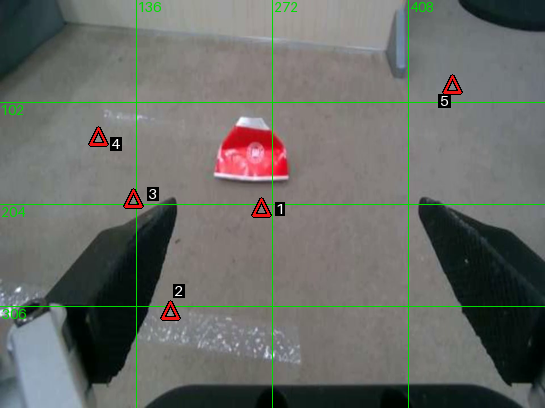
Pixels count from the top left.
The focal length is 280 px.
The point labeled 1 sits 0.558 metres from the camera.
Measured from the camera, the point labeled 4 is 0.683 metres away.
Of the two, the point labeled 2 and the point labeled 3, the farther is the point labeled 3.
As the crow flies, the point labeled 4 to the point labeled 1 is 0.451 metres.
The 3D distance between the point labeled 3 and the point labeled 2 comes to 0.229 metres.
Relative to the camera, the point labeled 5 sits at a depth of 0.848 metres.
